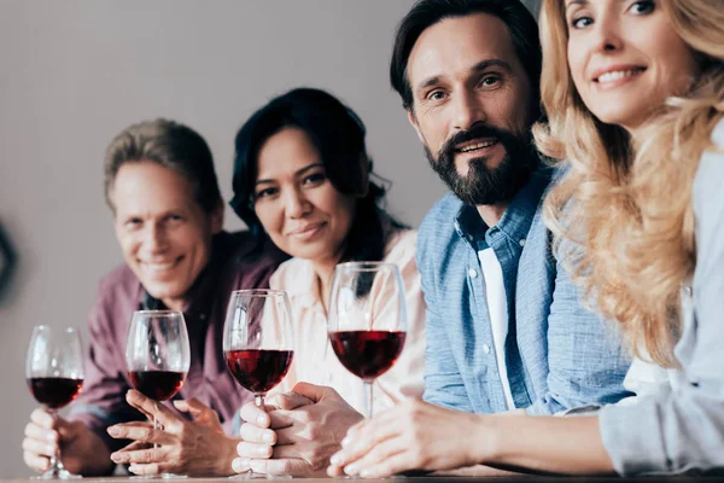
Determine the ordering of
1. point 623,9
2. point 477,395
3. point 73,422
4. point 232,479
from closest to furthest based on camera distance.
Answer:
1. point 232,479
2. point 623,9
3. point 477,395
4. point 73,422

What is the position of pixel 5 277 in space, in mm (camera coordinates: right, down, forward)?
(-1204, 120, 2967)

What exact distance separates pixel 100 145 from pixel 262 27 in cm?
68

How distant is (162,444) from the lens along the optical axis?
1.82m

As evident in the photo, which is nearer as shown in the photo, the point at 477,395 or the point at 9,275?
the point at 477,395

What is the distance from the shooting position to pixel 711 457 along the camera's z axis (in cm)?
100

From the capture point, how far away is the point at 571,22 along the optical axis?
153 centimetres

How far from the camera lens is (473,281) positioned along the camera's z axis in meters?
2.14

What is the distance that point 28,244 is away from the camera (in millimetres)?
2980

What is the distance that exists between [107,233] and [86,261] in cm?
12

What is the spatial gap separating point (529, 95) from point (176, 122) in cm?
120

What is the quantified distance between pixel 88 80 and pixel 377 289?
6.86ft

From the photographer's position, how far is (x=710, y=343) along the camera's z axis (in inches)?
40.8

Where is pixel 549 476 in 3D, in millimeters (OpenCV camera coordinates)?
(225, 282, 1055)

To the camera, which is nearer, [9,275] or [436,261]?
[436,261]

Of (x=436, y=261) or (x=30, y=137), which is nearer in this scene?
(x=436, y=261)

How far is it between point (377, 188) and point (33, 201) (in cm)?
122

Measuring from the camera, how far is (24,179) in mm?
3023

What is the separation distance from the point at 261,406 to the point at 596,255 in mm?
624

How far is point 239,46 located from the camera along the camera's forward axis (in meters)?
2.85

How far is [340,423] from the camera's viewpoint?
1467 mm

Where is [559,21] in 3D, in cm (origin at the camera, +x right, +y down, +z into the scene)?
(36, -40, 161)

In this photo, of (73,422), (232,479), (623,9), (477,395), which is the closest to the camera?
(232,479)
